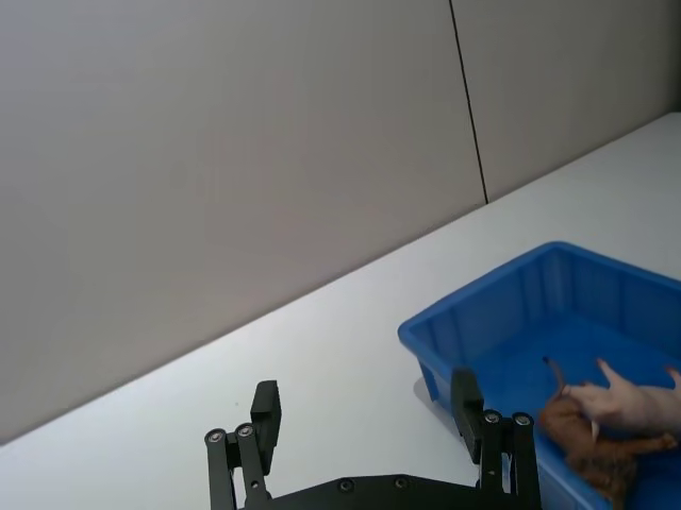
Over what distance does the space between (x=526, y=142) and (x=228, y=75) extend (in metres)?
0.457

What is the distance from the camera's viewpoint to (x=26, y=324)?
460mm

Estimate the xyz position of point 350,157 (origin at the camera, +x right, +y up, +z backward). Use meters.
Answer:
(0.011, 0.121, -0.558)

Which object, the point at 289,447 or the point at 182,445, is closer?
the point at 289,447

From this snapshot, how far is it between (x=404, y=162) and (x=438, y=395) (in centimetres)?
34.7

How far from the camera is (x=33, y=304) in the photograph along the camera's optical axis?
18.03 inches

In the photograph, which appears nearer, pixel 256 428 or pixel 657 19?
pixel 256 428

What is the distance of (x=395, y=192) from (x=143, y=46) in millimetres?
354

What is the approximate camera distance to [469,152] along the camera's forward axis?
624 millimetres

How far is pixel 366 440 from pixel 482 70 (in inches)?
20.14

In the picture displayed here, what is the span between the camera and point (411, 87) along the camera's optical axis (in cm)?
56.0

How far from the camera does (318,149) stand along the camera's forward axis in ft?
1.766

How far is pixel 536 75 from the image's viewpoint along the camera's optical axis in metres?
0.623

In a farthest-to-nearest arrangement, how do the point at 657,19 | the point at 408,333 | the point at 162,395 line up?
the point at 657,19
the point at 162,395
the point at 408,333

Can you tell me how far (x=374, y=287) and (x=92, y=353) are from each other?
0.350 meters

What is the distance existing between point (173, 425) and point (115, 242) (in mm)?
213

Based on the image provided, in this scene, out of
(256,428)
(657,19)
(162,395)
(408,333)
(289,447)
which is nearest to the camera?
(256,428)

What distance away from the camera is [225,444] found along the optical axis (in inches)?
6.12

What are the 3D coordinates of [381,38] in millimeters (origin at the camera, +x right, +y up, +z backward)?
(49, 265, -526)

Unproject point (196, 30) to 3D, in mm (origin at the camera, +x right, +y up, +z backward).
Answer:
(-159, 238, -451)

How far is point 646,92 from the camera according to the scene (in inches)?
27.83

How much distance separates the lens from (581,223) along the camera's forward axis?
52.4 centimetres

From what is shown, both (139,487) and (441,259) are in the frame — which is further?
(441,259)
